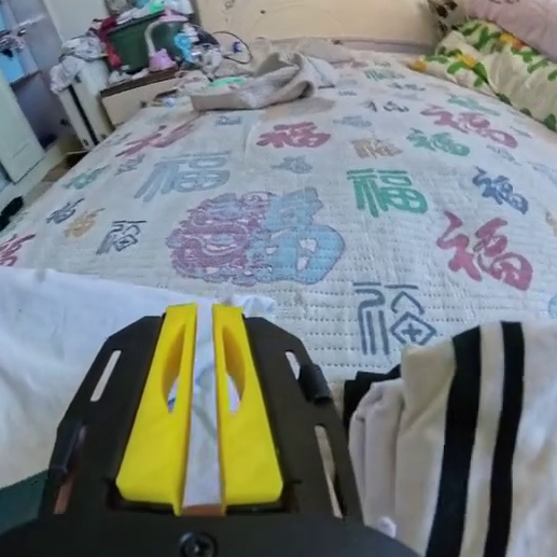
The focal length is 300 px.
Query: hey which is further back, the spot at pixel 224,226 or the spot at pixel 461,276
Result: The spot at pixel 224,226.
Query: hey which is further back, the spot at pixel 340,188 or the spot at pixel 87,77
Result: The spot at pixel 87,77.
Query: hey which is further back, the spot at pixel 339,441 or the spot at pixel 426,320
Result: The spot at pixel 426,320.
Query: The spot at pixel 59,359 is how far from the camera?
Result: Approx. 0.245 m.
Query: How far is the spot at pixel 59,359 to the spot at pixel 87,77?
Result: Approx. 2.003 m.
